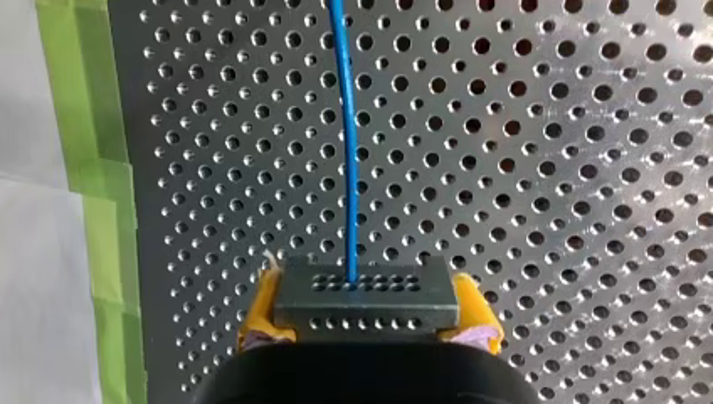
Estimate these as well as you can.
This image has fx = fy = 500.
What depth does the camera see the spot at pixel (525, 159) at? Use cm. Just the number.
26.9
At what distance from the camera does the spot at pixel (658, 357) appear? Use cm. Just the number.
28.8
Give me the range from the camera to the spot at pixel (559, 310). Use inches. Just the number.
11.6
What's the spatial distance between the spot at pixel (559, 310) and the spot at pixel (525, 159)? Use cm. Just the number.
9.3
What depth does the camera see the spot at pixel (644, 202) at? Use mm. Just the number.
263
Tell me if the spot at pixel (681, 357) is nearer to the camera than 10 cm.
Nope
